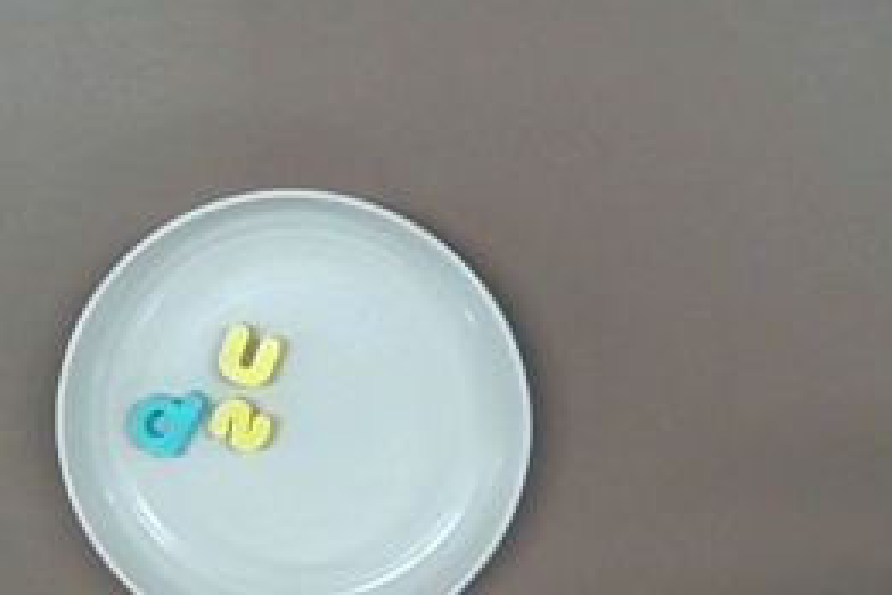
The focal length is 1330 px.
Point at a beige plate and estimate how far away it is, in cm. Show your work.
Location: (370, 521)
Edges: (56, 422), (531, 422)
Apparent size = 531 - 56 = 475 px
Physical size: about 19.9 cm
Distance = focal length * physical size / apparent size = 1330 * 19.9 / 475 = 55.7 cm
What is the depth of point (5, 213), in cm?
56.3
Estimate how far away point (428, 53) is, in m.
0.55
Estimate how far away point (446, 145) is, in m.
0.56
